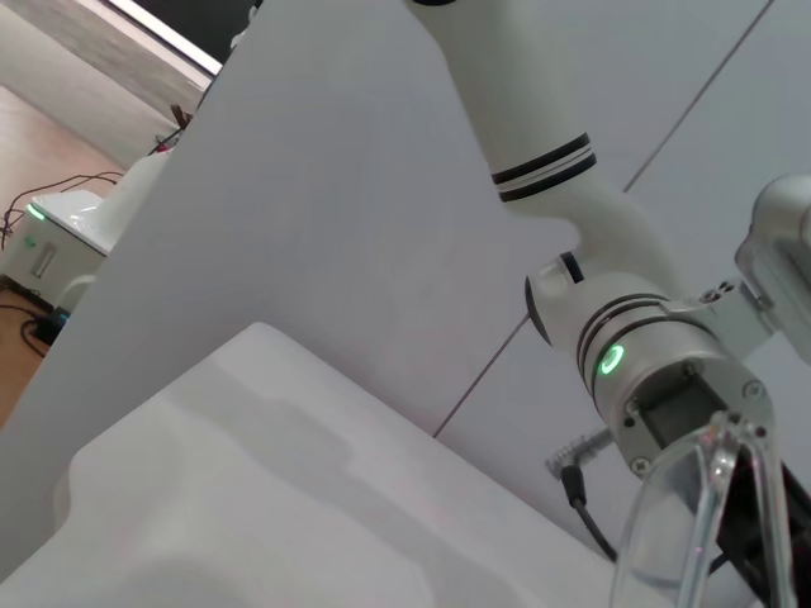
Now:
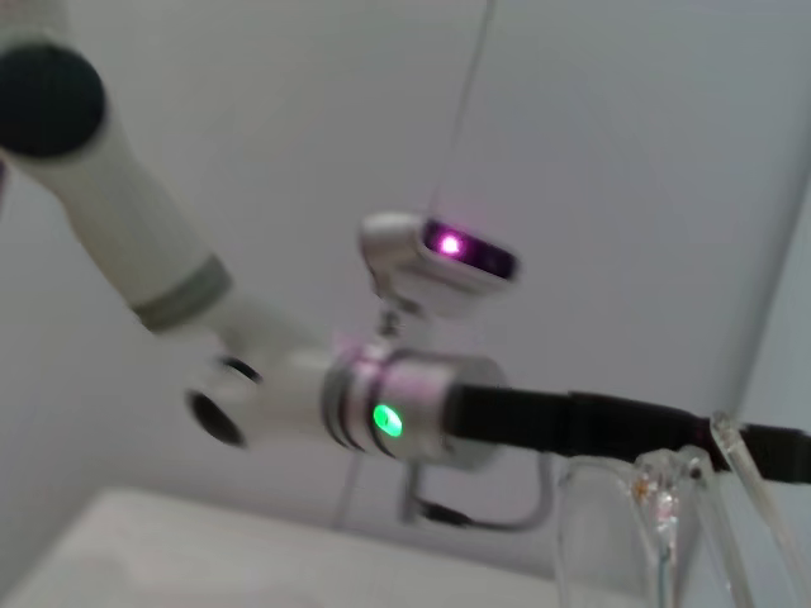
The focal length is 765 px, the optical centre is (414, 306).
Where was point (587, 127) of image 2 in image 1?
out of view
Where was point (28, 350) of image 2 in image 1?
[231, 154]
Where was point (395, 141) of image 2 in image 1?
[636, 80]
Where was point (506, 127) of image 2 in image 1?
[751, 105]
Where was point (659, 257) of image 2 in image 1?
out of view
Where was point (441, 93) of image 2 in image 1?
[701, 48]
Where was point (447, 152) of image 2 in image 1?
[682, 110]
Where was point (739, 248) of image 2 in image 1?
out of view
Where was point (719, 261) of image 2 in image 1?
out of view
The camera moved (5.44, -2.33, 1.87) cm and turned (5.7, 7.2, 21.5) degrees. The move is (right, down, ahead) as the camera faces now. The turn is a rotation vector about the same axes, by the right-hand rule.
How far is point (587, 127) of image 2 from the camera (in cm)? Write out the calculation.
Same point in image 1: out of view, so can't triangulate
Depth ≈ 73.9 cm
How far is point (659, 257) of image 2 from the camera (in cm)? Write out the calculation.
Same point in image 1: out of view, so can't triangulate
Depth ≈ 76.4 cm
